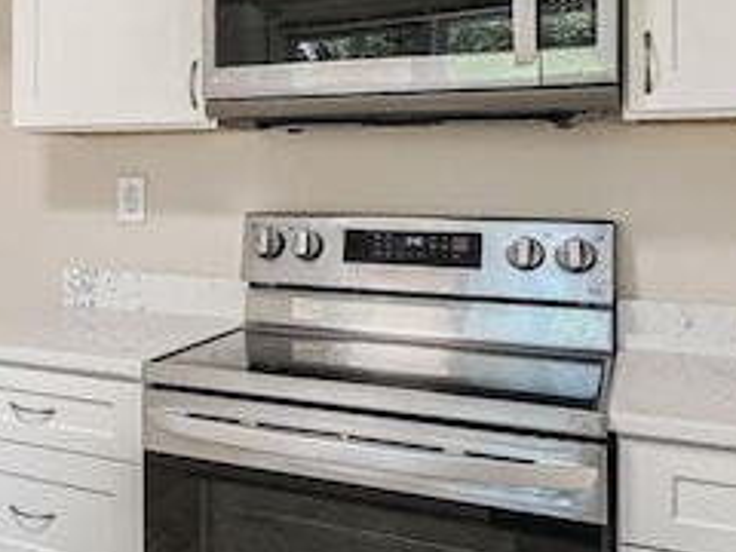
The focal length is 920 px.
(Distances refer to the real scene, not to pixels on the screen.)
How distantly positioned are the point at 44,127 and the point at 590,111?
1189 millimetres

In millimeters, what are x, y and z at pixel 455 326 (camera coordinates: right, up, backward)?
(171, -99, -1984)

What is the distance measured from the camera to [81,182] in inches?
93.5

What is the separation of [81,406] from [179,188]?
692 millimetres

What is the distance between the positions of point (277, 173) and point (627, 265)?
0.80 m

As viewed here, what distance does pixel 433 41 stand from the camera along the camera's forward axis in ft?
5.43

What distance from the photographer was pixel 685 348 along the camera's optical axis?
193 cm

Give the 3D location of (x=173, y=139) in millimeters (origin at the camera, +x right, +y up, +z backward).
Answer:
(-501, 350, -2266)

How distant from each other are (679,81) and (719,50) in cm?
8

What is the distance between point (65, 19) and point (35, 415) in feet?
2.87

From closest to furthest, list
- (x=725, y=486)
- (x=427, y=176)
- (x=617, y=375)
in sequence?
(x=725, y=486)
(x=617, y=375)
(x=427, y=176)

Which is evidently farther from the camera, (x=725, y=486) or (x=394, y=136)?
(x=394, y=136)

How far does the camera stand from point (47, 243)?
2426mm

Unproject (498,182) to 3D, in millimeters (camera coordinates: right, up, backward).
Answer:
(269, 208, -2025)

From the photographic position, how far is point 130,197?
2.32m

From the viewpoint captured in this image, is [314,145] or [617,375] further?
[314,145]

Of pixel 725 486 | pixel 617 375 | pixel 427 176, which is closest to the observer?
pixel 725 486

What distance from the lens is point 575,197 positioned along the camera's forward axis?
1980 mm

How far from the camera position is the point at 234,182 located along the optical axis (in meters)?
2.22

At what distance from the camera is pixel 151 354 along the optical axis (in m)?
1.79

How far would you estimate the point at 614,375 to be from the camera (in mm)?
1710

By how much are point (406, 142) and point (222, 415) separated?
80 cm

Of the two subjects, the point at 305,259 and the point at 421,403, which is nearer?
the point at 421,403
